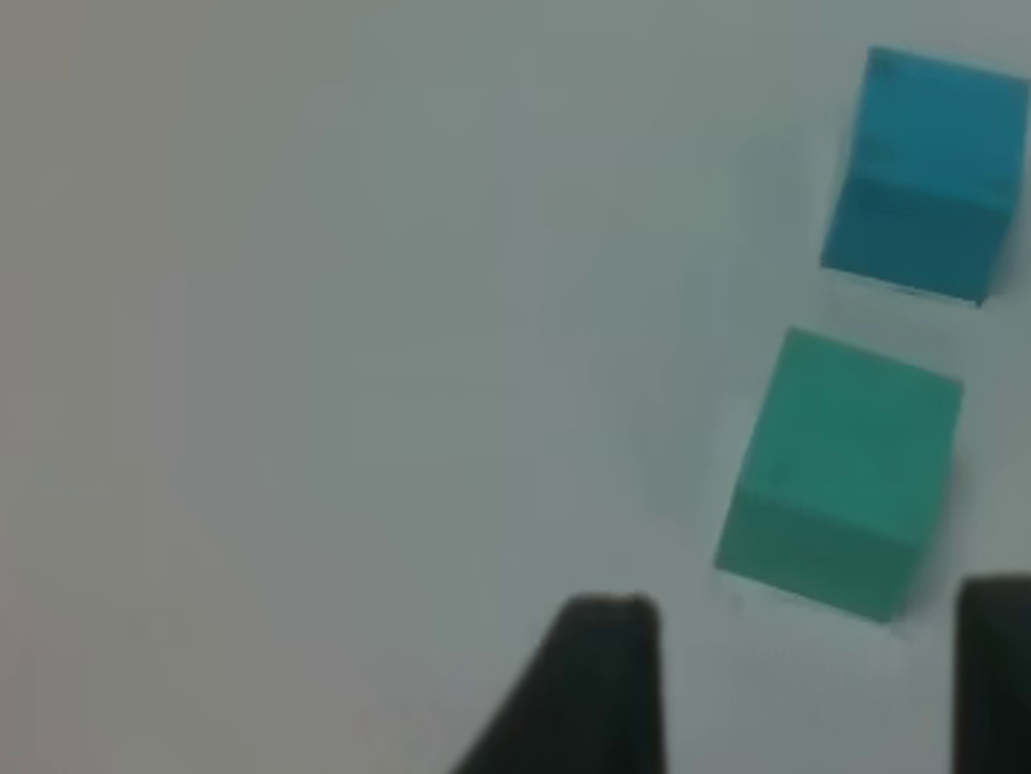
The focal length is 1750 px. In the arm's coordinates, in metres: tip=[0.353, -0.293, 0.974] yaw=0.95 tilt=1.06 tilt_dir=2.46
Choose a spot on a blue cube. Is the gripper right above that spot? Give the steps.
Blue cube: pixel (938, 153)
Going straight down, the gripper lands: below the picture
Offset right in the picture ≈ 0.066 m
Offset up in the picture ≈ 0.218 m
Picture right, in the arm's axes = (cos(yaw), sin(yaw)) = (cos(0.95), sin(0.95)) = (0.582, 0.813)
Picture up, in the arm's axes = (-sin(yaw), cos(yaw)) = (-0.813, 0.582)
Move = offset right * picture right + offset up * picture up = 0.066 * (0.582, 0.813) + 0.218 * (-0.813, 0.582) = (-0.139, 0.181) m
Target = tip + move = (0.353, -0.293) + (-0.139, 0.181) = (0.214, -0.112) m
Length of the move = sqrt((-0.139)^2 + 0.181^2) = 0.228 m
Lined up (within 0.02 m)? 0.228 >= 0.02, so no
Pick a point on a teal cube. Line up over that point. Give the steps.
Teal cube: pixel (833, 515)
Going straight down, the gripper lands: below the picture
Offset right in the picture ≈ 0.038 m
Offset up in the picture ≈ 0.124 m
Picture right, in the arm's axes = (cos(yaw), sin(yaw)) = (cos(0.95), sin(0.95)) = (0.582, 0.813)
Picture up, in the arm's axes = (-sin(yaw), cos(yaw)) = (-0.813, 0.582)
Move = offset right * picture right + offset up * picture up = 0.038 * (0.582, 0.813) + 0.124 * (-0.813, 0.582) = (-0.079, 0.103) m
Target = tip + move = (0.353, -0.293) + (-0.079, 0.103) = (0.274, -0.190) m
Length of the move = sqrt((-0.079)^2 + 0.103^2) = 0.130 m
Lined up before the move (within 0.02 m)? 0.130 >= 0.02, so no
